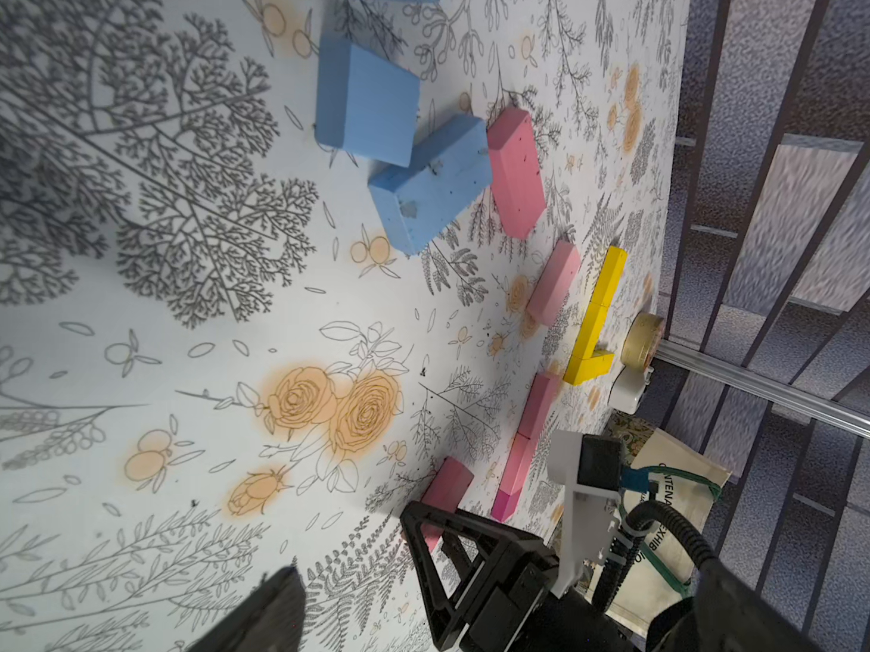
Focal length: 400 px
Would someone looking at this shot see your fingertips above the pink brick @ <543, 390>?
no
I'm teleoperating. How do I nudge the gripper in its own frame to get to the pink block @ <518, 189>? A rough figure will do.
right: 1 cm / up: 6 cm / forward: 17 cm
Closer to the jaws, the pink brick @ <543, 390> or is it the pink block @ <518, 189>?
the pink block
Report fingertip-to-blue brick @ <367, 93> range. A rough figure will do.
14 cm
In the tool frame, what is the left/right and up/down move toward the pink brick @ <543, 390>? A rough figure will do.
right: 5 cm / down: 11 cm
